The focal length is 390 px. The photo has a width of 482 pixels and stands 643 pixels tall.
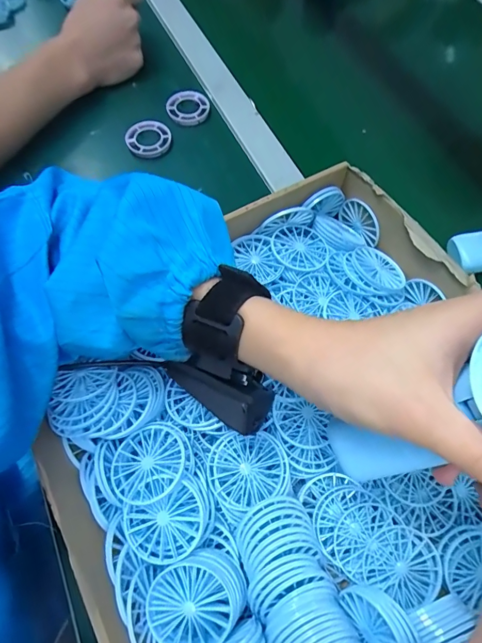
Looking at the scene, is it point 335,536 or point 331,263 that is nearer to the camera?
point 335,536

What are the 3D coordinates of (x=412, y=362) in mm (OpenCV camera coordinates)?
(73, 17, 167)

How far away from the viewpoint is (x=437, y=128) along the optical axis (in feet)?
3.080

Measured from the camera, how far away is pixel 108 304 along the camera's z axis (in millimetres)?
227

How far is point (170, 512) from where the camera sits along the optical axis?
0.248 metres

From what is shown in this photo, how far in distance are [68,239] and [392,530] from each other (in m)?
0.282

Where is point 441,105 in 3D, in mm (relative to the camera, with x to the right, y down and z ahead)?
(454, -489, 893)

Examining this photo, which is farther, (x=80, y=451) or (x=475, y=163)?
(x=475, y=163)

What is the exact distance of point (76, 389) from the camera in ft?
0.921

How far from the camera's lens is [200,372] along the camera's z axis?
245 mm

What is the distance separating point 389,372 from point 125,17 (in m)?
0.496

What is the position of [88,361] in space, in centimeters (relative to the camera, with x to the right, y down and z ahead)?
(-10.3, 2.7, 26.7)

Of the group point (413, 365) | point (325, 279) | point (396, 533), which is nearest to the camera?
point (413, 365)

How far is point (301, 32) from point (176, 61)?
0.292 metres

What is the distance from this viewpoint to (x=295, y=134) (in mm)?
830

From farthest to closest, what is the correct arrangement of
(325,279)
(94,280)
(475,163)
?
(475,163) → (325,279) → (94,280)

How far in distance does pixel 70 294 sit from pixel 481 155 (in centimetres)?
116.6

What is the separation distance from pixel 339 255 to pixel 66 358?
0.233 m

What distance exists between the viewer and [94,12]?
17.11 inches

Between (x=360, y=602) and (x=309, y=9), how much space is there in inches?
31.58

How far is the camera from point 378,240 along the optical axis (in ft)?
1.181

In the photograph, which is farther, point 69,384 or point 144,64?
point 144,64

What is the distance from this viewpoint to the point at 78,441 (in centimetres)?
27.1
